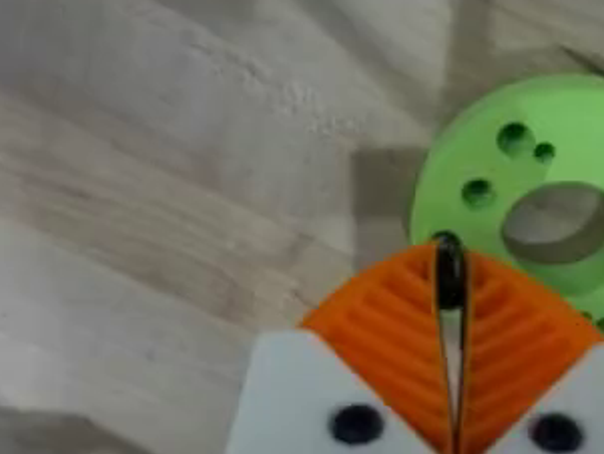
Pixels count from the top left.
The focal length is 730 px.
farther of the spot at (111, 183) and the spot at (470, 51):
the spot at (111, 183)
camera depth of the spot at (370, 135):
21.8 cm
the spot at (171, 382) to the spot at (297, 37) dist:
13.9 cm
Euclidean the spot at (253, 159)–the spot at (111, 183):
4.7 cm
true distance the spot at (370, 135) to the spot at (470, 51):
3.9 cm
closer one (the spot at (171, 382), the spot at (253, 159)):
the spot at (253, 159)
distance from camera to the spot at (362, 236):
23.5 cm
